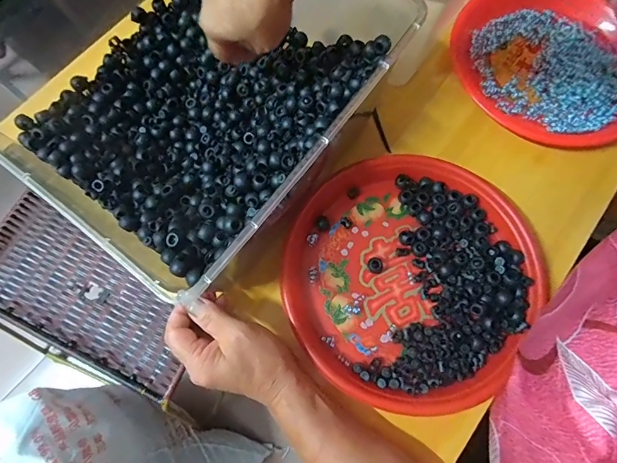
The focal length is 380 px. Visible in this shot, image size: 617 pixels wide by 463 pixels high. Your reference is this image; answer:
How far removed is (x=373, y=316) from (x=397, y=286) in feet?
0.125

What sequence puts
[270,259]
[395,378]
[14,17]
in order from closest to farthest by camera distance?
[395,378]
[270,259]
[14,17]

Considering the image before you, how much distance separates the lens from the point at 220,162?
0.378 m

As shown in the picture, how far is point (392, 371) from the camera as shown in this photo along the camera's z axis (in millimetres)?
345

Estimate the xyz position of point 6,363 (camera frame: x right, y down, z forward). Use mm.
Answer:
(-747, 327, 943)

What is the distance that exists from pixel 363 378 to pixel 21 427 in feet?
1.491

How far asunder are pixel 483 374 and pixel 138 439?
1.641 feet

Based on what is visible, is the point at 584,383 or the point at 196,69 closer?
the point at 584,383

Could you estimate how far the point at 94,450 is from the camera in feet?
1.683

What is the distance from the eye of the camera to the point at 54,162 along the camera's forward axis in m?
0.363

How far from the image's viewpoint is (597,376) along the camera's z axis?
0.226 metres

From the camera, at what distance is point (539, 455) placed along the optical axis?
0.827 feet

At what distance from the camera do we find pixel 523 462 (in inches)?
9.86

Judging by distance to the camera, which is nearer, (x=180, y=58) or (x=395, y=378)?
(x=395, y=378)

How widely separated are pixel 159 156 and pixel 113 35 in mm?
144

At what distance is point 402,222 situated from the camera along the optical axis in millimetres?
395

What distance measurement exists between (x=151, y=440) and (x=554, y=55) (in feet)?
2.489

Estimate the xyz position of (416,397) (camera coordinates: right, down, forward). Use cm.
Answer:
(9.4, 14.4, 33.1)

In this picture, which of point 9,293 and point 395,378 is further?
point 9,293

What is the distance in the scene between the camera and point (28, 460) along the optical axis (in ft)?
1.533

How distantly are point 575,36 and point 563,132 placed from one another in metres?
0.137

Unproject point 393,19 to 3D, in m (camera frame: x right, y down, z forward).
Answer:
(0.099, -0.246, 0.444)

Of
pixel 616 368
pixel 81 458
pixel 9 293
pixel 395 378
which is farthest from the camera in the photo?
pixel 9 293
